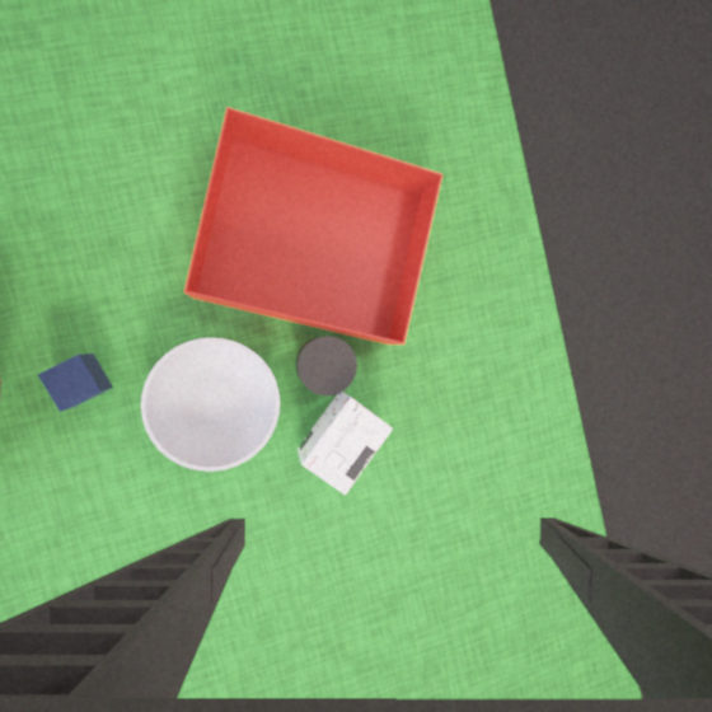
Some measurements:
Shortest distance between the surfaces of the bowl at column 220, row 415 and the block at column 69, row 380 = 30 mm
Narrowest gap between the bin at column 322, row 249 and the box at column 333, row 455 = 51 mm
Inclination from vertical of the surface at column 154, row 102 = 90 degrees
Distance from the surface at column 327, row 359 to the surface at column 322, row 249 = 102 mm
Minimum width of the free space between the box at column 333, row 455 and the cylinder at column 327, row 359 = 4 mm
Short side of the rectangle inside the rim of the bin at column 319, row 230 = 140 mm
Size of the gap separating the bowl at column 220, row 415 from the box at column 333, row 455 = 30 mm
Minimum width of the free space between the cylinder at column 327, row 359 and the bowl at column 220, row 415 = 20 mm
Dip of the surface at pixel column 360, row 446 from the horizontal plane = 0 degrees
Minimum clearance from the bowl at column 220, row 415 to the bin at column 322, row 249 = 28 mm
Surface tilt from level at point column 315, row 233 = 0 degrees
